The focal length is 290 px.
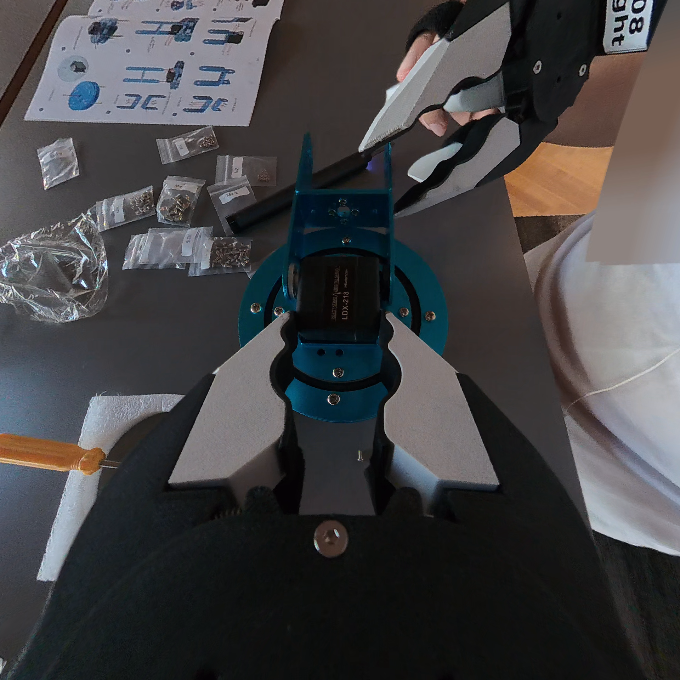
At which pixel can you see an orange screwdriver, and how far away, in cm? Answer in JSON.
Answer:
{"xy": [47, 456], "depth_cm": 19.0}

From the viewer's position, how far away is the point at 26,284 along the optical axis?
0.263m

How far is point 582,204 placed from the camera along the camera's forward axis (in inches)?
61.35

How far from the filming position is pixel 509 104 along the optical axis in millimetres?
189

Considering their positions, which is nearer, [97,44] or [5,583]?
[5,583]

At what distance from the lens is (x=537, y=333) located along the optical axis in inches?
9.17

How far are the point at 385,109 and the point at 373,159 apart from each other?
0.158 meters

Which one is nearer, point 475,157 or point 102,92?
point 475,157

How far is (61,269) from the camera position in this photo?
0.271 metres

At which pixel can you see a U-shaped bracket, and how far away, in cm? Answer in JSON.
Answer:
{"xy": [342, 211], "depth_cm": 17.1}

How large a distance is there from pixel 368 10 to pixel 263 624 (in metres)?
0.605

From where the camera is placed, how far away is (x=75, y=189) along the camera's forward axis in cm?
30.9

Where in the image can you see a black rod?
[289,191]

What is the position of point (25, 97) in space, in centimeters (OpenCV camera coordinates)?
(-40.2, -31.0, 36.4)

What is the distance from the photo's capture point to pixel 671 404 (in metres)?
0.182

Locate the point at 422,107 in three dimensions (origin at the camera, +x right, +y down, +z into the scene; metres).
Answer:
(0.045, -0.127, 0.156)

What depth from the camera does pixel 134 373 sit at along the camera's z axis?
23.8 cm

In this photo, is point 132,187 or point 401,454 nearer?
point 401,454

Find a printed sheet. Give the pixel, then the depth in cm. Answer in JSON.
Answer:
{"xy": [154, 62], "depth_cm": 36.4}

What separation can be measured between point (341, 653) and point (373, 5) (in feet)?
2.022

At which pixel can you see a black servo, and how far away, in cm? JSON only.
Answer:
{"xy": [336, 294], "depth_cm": 14.2}

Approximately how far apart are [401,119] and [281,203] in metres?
0.150
